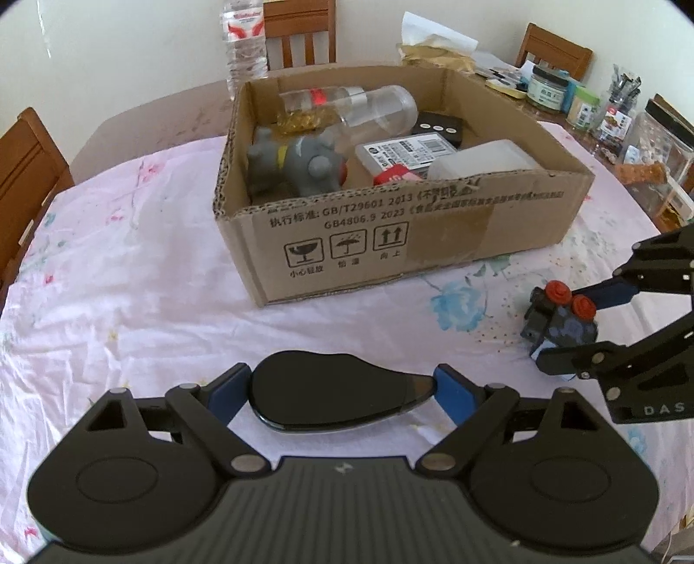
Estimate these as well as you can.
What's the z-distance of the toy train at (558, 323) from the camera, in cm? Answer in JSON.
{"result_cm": 15.9}

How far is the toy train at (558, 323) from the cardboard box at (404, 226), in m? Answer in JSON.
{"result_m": 0.109}

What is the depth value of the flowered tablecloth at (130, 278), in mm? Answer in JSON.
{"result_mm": 209}

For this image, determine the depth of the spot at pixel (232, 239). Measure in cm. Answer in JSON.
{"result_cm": 14.8}

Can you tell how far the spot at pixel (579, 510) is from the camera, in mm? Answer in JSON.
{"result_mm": 36}

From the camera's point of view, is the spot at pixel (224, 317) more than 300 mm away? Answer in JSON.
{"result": false}

